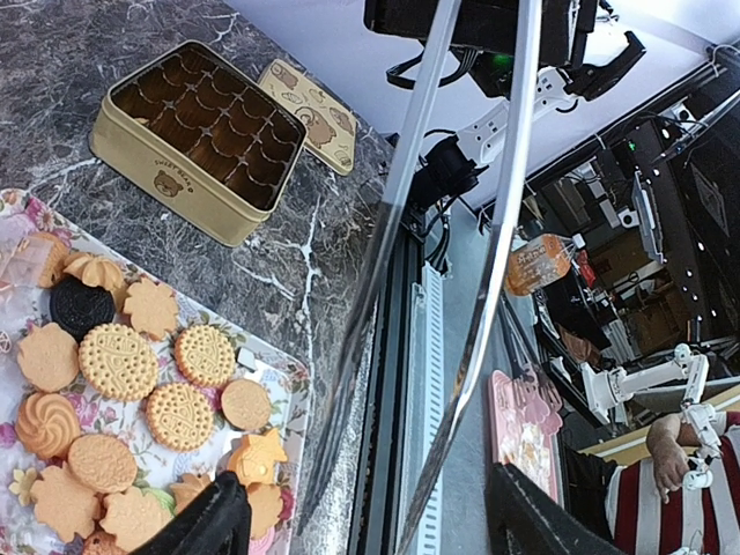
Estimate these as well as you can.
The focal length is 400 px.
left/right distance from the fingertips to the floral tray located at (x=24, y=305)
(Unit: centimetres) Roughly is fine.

Best guess: 22 cm to the left.

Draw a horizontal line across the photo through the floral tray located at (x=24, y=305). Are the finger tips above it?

No.

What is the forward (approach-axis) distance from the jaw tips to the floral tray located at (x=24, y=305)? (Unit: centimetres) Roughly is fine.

I'd say 10 cm.

